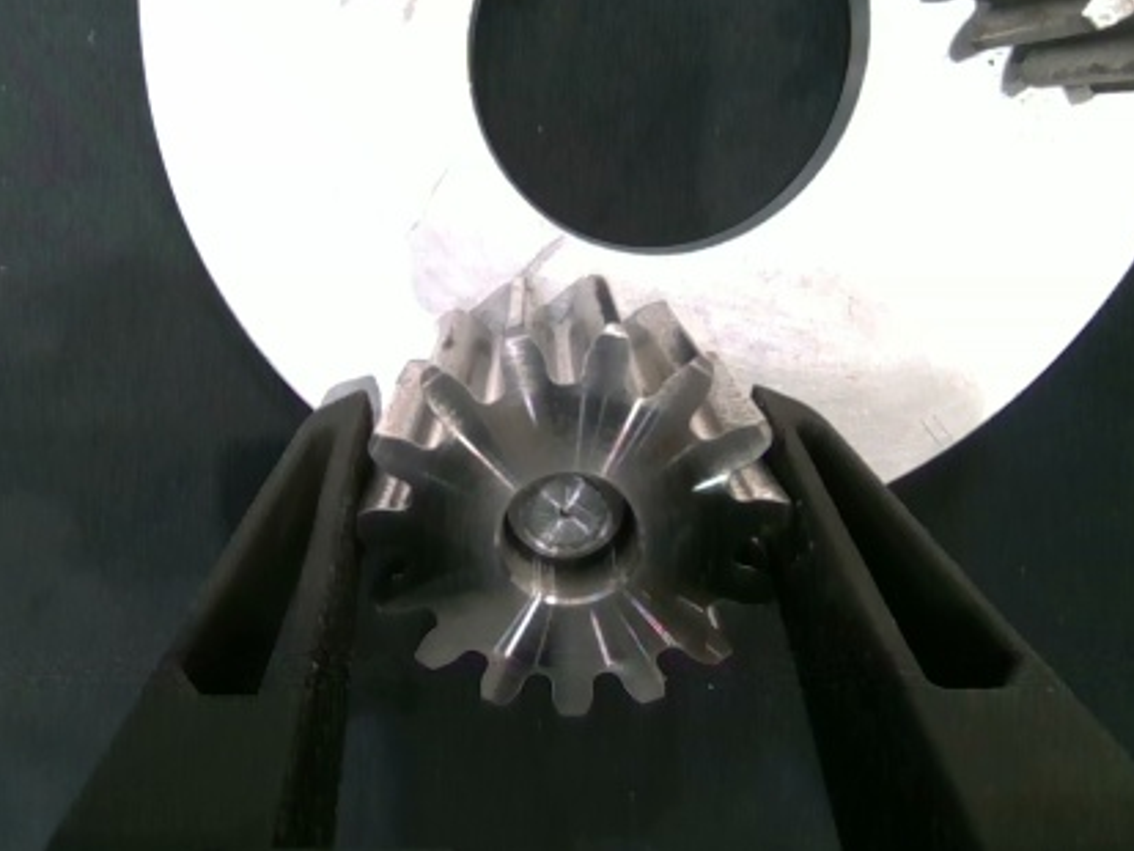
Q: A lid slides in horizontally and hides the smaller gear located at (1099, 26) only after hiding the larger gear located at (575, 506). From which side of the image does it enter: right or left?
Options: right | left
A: left
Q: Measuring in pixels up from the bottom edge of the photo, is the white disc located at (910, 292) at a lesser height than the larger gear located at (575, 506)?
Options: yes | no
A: no
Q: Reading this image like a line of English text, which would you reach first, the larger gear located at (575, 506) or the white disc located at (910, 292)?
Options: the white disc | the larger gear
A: the larger gear
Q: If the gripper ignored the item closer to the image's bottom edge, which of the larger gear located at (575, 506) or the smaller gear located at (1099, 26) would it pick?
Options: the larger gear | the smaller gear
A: the smaller gear
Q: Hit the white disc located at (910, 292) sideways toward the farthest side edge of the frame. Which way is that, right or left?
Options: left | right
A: left
